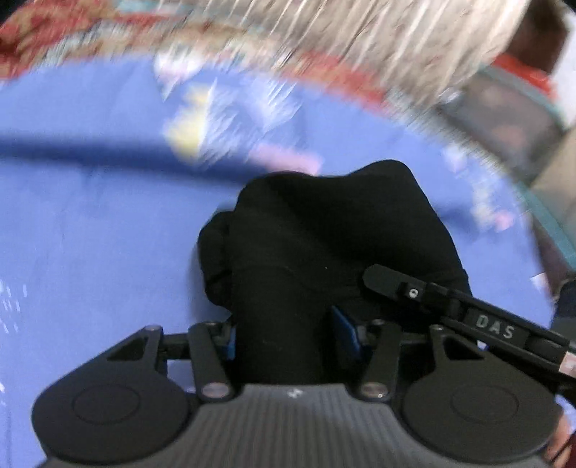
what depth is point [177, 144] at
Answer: About 11.0 in from the camera.
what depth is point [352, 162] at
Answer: About 14.8 in from the camera.
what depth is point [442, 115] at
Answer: About 40.1 in from the camera.
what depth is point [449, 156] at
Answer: About 20.7 in from the camera.
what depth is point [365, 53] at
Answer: About 35.2 in from the camera.
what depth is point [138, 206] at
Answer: About 9.7 in from the camera.
